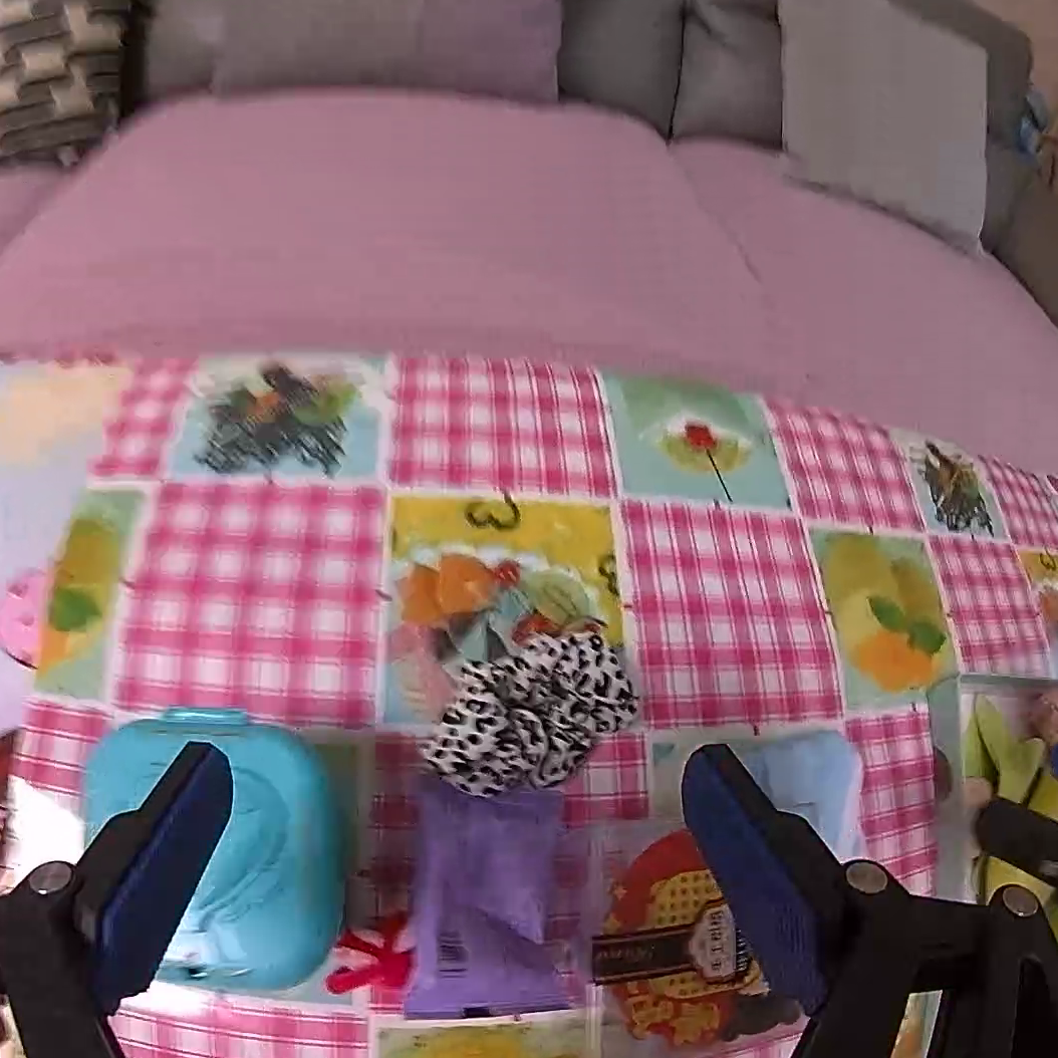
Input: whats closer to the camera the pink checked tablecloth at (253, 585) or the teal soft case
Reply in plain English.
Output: In this photo, of the pink checked tablecloth and the teal soft case, the one closer to the camera is the teal soft case.
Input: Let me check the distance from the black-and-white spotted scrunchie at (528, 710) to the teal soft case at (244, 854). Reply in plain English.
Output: Going straight from the black-and-white spotted scrunchie to the teal soft case covers 12.3 centimetres.
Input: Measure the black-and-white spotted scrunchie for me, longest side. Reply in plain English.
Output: The length of the black-and-white spotted scrunchie is about 8.7 centimetres.
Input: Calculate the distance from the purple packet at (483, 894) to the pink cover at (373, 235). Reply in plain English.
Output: The Euclidean distance from the purple packet to the pink cover measures 45.7 centimetres.
